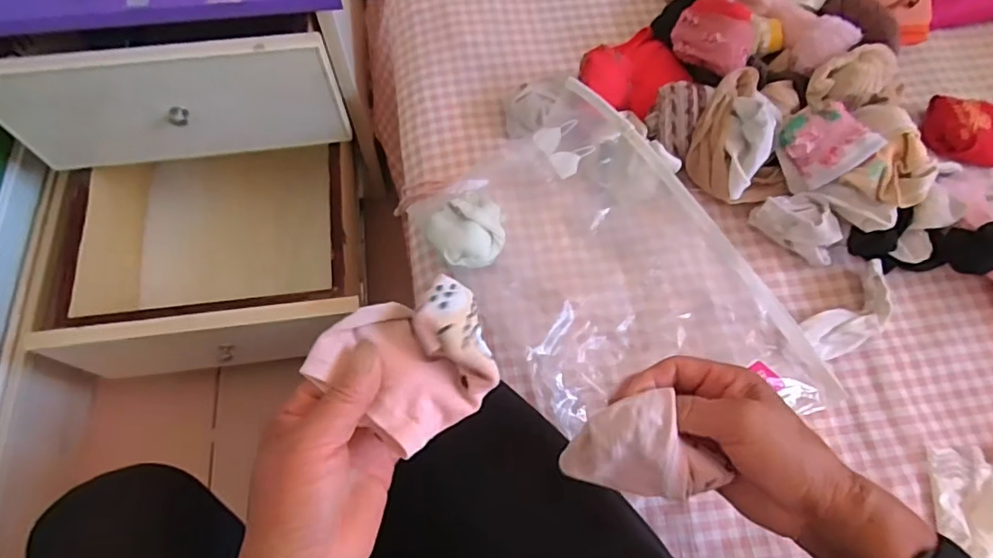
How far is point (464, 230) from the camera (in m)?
0.531
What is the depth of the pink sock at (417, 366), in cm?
30.2
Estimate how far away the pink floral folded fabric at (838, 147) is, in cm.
52.9
